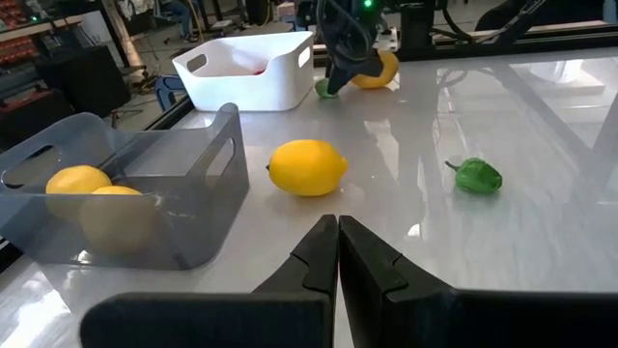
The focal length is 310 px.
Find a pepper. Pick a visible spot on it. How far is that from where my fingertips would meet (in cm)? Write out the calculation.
Where the fingertips would meet: pixel (340, 231), depth ≈ 11.0 cm
Pepper: pixel (477, 177), depth ≈ 25.5 cm
Ahead = object depth − fingertip depth = 25.5 − 11.0 = 14.5 cm
Right of the fingertips ≈ 12.6 cm
Down from the fingertips ≈ -1.9 cm
Total distance = √(ahead² + right² + down²) = √(14.5² + 12.6² + (-1.9)²) = 19.3 cm
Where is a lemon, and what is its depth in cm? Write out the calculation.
Position in the image: (307, 165)
Edge pixels: (267, 167), (347, 167)
Span in the image = 347 − 267 = 80 px
Real span ≈ 7.0 cm
Distance from the camera = focal length × real span ÷ span in the image = 310 × 7.0 ÷ 80 = 27.1 cm
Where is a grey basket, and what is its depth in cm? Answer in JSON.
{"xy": [159, 230], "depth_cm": 21.3}
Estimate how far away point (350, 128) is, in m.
0.39
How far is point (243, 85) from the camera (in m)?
0.44
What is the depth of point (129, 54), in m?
3.58
